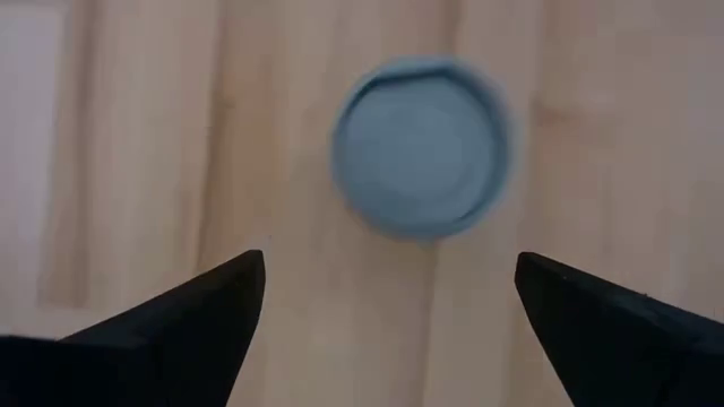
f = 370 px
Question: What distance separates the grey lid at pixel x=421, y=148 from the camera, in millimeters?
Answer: 136

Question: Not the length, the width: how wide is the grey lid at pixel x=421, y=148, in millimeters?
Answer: 64

